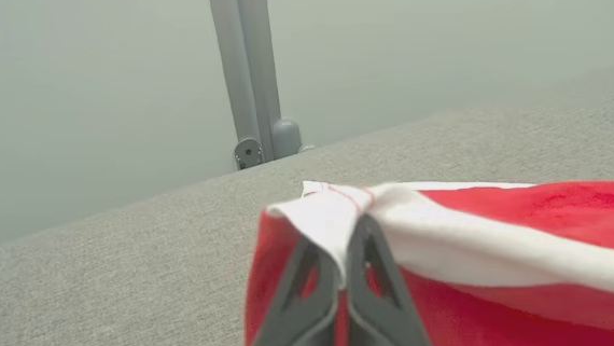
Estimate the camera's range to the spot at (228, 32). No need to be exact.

639 millimeters

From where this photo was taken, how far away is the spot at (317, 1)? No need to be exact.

673 millimeters

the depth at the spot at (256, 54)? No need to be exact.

674 millimeters

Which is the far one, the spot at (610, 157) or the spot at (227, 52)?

The spot at (227, 52)

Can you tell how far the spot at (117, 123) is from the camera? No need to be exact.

631 millimeters

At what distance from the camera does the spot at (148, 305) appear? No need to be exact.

276 millimeters

